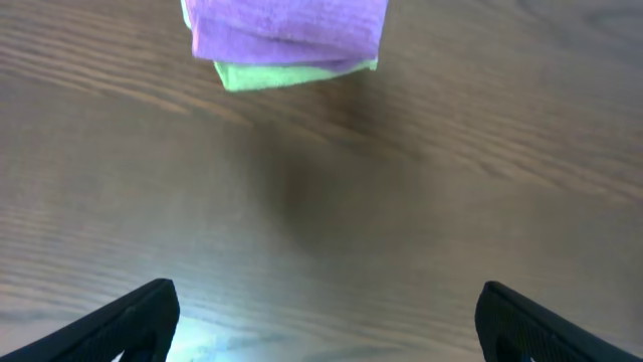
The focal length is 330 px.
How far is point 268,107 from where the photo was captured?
0.323 metres

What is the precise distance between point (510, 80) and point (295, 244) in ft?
1.045

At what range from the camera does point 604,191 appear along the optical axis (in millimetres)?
375

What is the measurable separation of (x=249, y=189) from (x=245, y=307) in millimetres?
103

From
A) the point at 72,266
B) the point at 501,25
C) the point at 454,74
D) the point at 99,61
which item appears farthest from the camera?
the point at 501,25

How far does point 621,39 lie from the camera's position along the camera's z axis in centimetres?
43.8

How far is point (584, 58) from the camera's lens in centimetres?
41.8

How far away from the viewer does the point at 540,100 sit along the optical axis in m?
0.388

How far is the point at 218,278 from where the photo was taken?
0.919ft

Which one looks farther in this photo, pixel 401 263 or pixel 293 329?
pixel 401 263

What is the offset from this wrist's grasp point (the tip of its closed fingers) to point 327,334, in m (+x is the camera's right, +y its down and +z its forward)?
(0.003, 0.100, 0.190)

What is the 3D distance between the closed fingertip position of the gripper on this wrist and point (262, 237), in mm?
207

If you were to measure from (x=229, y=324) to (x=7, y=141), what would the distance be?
24.4 cm

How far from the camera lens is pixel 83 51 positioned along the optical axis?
11.92 inches

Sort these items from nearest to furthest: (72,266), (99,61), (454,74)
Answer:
(72,266)
(99,61)
(454,74)

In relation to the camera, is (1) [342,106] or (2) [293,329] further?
(1) [342,106]

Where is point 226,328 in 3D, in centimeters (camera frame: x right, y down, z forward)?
(-8.2, 12.3, 27.2)

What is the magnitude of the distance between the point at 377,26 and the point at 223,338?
293 mm

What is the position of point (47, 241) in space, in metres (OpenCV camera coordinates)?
(-0.225, 0.049, 0.262)

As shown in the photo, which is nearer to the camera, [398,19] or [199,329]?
[199,329]

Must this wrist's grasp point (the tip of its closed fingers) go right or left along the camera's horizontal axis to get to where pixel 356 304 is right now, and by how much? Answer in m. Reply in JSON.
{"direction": "right", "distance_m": 0.030}

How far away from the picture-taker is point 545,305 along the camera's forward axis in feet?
1.079

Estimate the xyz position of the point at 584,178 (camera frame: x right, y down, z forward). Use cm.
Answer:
(30.1, -0.4, 37.4)

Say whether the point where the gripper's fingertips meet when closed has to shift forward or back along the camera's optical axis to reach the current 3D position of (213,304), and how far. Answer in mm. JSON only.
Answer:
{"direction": "forward", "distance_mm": 179}

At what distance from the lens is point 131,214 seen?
279 mm

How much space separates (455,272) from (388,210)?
90 mm

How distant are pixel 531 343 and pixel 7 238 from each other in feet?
1.156
